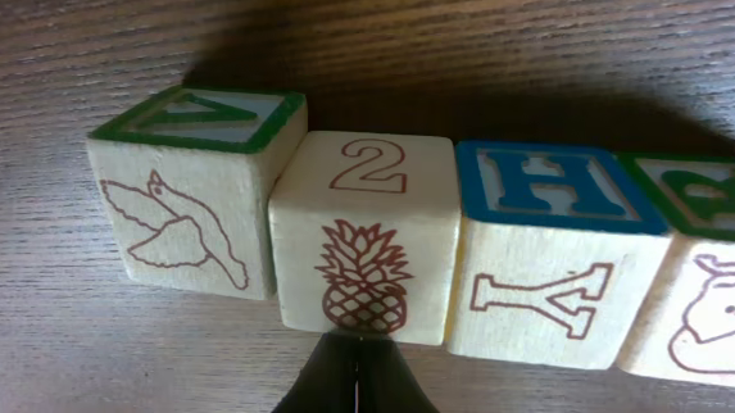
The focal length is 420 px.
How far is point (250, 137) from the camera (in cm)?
7.0
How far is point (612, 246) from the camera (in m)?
0.06
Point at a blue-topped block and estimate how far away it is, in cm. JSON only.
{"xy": [534, 184], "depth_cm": 7.1}
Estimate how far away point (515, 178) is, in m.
0.07
